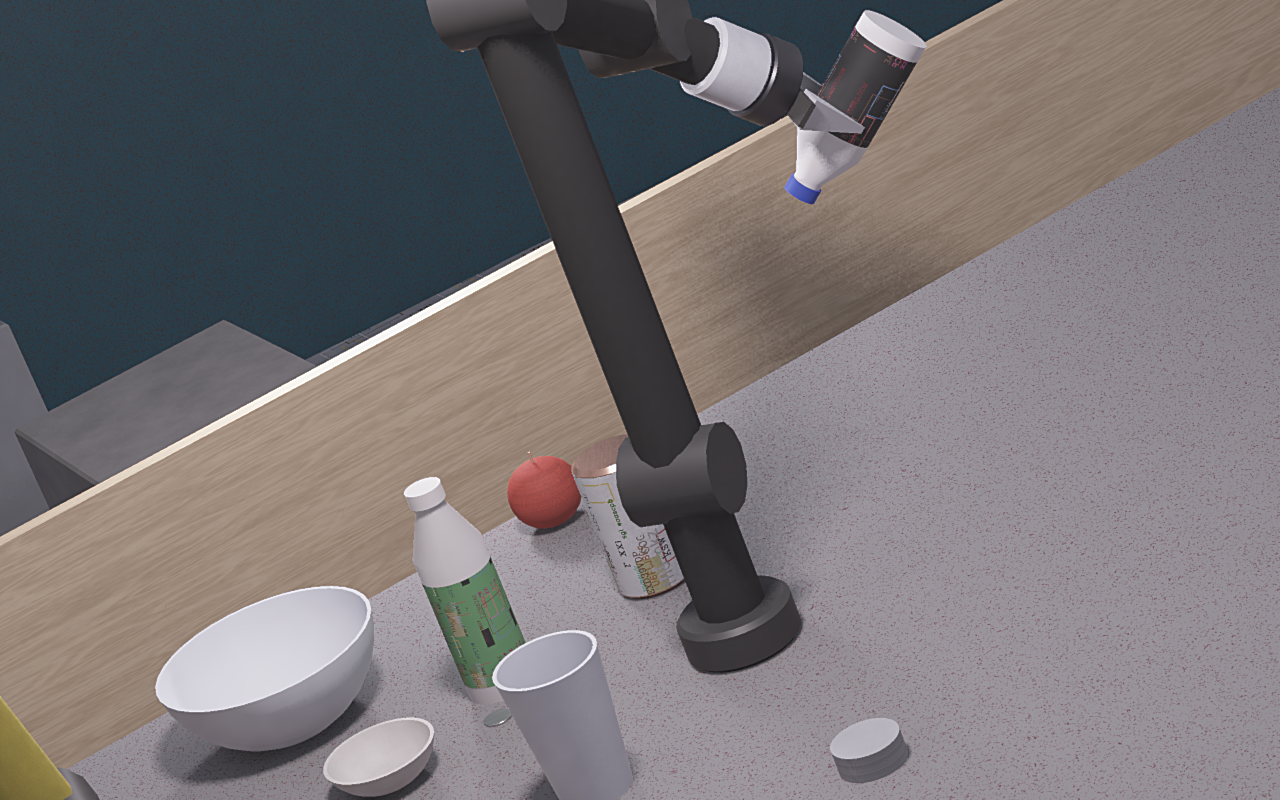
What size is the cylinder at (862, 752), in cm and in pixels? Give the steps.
Physical span ≈ 5.1 cm
Edge pixels: (835, 763), (902, 738)
Span in the image = sqrt((902 - 835)^2 + (763 - 738)^2) = 72 px
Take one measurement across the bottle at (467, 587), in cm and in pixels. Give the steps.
Physical span ≈ 5.7 cm
Edge pixels: (430, 603), (497, 575)
Span in the image = sqrt((497 - 430)^2 + (603 - 575)^2) = 73 px
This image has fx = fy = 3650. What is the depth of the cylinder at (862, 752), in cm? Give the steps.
Depth = focal length * physical span / span in the image = 3650 * 5.1 / 72 = 258.5 cm
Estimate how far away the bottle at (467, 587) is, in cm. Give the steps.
Depth = focal length * physical span / span in the image = 3650 * 5.7 / 73 = 285.0 cm
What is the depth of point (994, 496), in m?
2.92
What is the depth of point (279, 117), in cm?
607.4
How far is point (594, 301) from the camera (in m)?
2.70
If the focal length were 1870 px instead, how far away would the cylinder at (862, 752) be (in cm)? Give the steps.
Depth = focal length * physical span / span in the image = 1870 * 5.1 / 72 = 132.5 cm
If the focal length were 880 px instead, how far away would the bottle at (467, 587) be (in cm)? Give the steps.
Depth = focal length * physical span / span in the image = 880 * 5.7 / 73 = 68.7 cm
